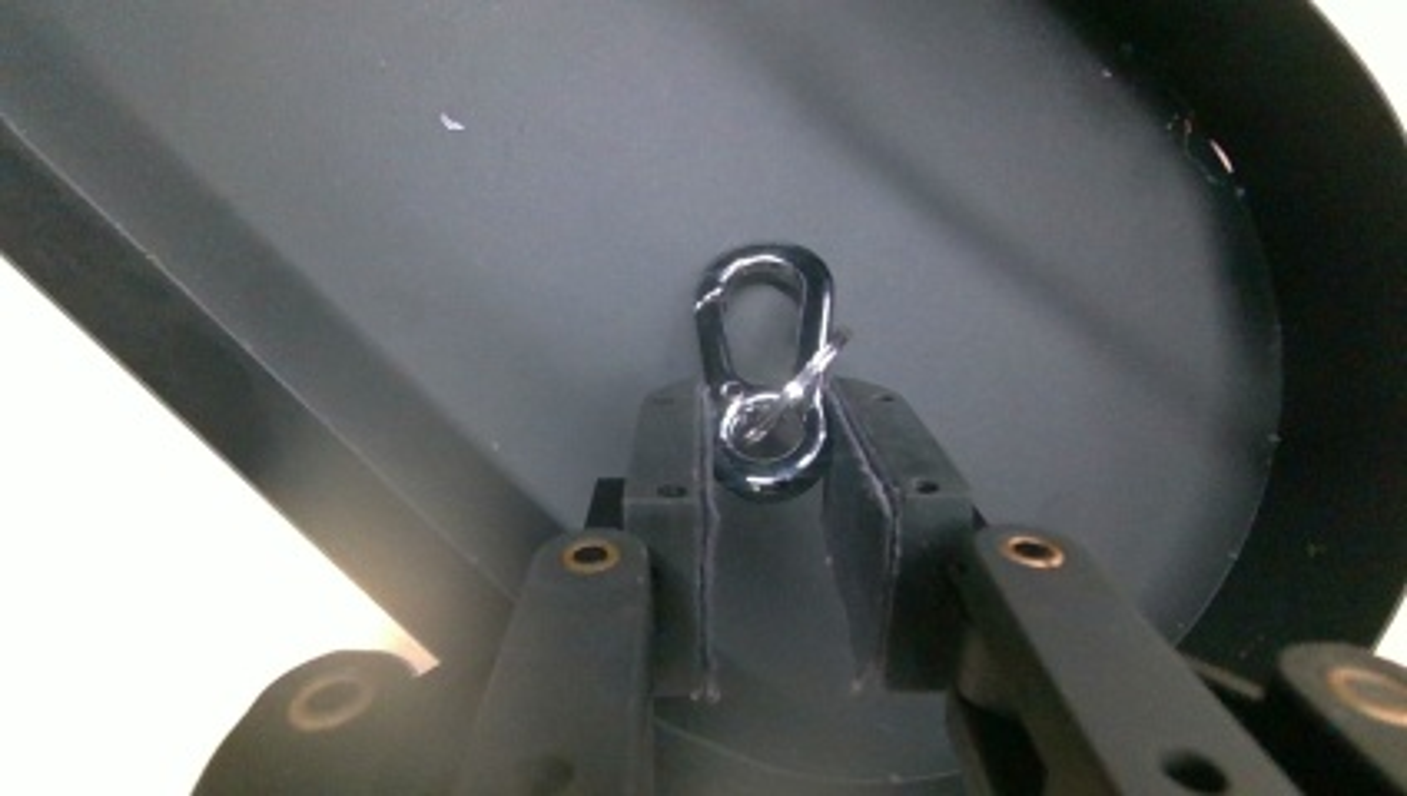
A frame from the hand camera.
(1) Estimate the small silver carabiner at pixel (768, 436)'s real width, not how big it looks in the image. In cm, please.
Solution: 1.9 cm
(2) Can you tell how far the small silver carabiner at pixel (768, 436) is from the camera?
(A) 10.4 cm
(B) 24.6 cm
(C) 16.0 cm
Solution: (A)
